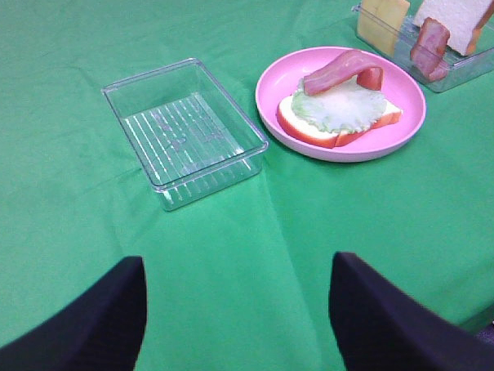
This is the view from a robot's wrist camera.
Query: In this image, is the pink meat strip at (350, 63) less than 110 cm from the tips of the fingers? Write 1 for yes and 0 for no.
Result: 1
